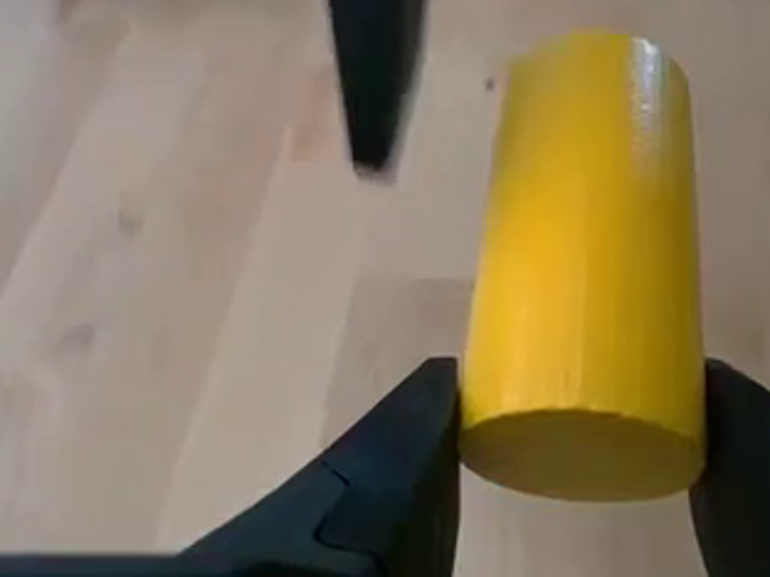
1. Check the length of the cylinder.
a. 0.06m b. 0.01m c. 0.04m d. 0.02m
a
